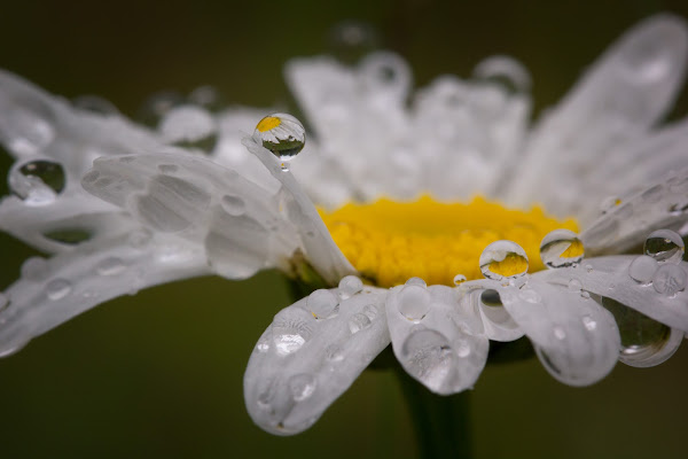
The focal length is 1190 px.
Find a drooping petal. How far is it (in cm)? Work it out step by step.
Position in the image: (200, 209)
Opposite edges: (94, 163), (296, 248)
Span in the image = √((296 − 94)² + (248 − 163)²) = 219 px
Real span ≈ 1.0 cm
Depth = focal length × real span / span in the image = 1190 × 1.0 / 219 = 5.4 cm
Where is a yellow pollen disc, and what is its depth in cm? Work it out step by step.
Position in the image: (437, 238)
Opposite edges: (334, 238), (581, 244)
Span in the image = √((581 − 334)² + (244 − 238)²) = 247 px
Real span ≈ 1.4 cm
Depth = focal length × real span / span in the image = 1190 × 1.4 / 247 = 6.7 cm
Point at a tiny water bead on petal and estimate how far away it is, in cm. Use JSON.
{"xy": [281, 135], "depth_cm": 5.2}
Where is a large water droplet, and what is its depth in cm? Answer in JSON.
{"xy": [636, 332], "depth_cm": 5.0}
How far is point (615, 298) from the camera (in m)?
0.05
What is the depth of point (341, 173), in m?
0.09
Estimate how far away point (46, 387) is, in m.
0.08
